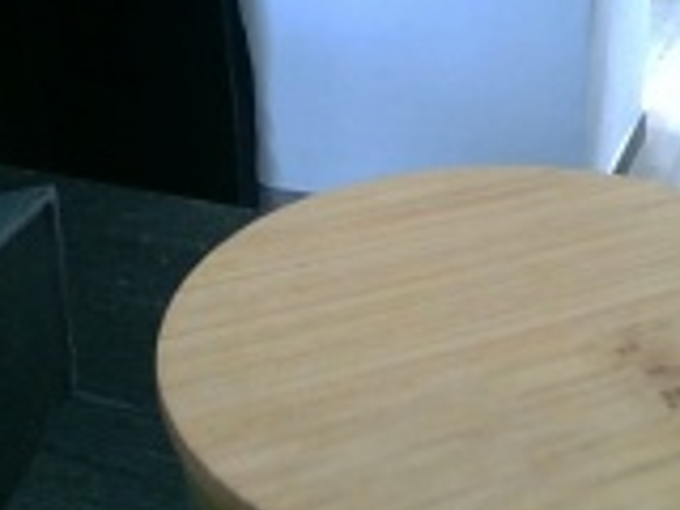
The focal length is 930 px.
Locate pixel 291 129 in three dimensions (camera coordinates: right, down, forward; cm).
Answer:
(-10.3, -27.1, 197.2)

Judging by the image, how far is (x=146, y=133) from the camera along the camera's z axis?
66.23 inches

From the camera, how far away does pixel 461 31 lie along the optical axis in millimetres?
1748

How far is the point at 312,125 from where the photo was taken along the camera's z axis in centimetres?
195.2

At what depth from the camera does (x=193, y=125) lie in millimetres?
1650

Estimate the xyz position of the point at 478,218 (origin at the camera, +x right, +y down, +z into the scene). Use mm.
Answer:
(14, -4, 93)

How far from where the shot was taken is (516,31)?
1709 millimetres

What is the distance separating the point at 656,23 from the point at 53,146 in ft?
8.599

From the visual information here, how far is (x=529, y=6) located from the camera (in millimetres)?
1678

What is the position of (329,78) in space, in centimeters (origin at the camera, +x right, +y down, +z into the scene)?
(-2.1, -36.6, 188.7)

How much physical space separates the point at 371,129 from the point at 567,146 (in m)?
0.403

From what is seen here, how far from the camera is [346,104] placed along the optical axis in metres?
1.904

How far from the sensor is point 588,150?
1.805 m

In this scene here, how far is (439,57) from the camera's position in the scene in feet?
5.852
